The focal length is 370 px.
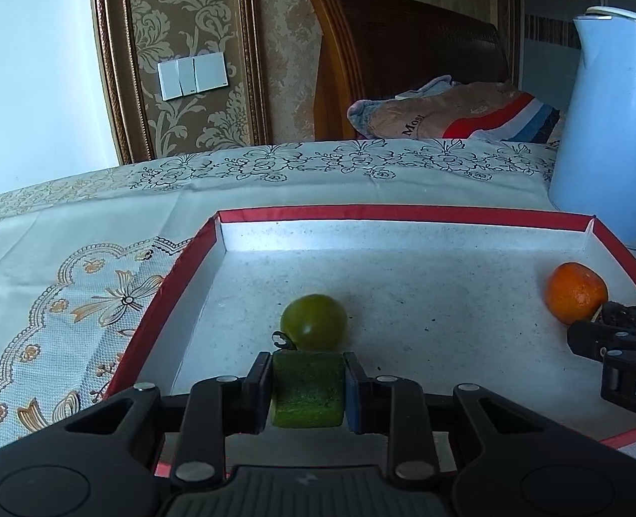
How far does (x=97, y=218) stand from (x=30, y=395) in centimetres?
23.8

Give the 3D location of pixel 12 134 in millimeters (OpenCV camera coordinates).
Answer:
(-632, -268, 556)

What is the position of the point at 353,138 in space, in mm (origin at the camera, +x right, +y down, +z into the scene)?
(108, -362, 1092)

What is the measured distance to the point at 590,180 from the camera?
0.959ft

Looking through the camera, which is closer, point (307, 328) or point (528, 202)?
point (307, 328)

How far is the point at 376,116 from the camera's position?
994mm

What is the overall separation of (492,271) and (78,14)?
83.7 cm

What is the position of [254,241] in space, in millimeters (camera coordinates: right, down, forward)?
(-48, -13, 280)

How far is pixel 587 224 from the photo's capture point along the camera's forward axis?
258mm

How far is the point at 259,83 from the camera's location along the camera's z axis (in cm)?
91.2

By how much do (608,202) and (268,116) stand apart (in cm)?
90.9

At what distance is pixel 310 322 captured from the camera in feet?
0.60

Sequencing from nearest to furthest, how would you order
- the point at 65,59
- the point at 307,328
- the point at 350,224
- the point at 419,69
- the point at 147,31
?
the point at 307,328 < the point at 350,224 < the point at 65,59 < the point at 147,31 < the point at 419,69

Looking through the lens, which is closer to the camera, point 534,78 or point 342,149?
point 342,149

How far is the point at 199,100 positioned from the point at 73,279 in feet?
2.19

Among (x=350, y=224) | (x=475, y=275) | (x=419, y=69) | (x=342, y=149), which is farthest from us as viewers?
(x=419, y=69)

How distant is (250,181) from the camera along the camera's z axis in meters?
0.41

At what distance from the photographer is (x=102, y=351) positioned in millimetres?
202

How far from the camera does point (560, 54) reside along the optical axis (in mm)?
2452

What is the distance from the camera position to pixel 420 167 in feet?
1.40

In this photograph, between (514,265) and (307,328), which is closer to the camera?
(307,328)

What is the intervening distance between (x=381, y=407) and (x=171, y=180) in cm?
41.3

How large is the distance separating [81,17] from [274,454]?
2.732 ft
